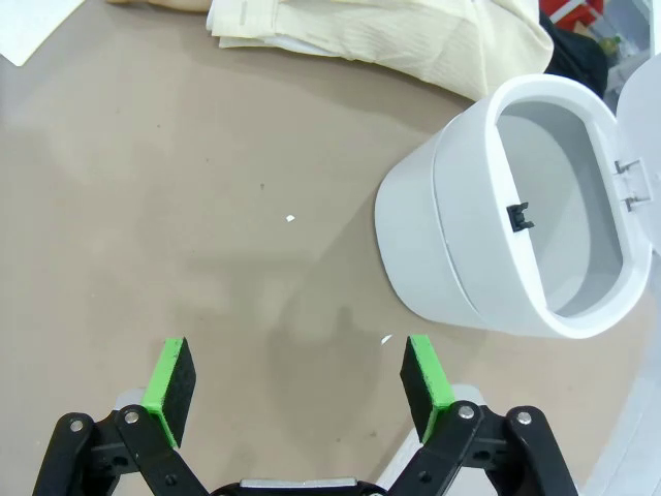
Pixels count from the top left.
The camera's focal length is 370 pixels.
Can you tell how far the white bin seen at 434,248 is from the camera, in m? It's 0.198 m away.
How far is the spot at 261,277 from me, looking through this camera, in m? That's 0.247 m.
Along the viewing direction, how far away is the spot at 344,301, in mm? I'd estimate 259 mm.
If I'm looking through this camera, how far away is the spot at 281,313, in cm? Its depth is about 24.8 cm.
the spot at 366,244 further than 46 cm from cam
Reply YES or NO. NO.
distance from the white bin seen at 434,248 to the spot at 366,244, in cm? Straight line: 7.5 cm.
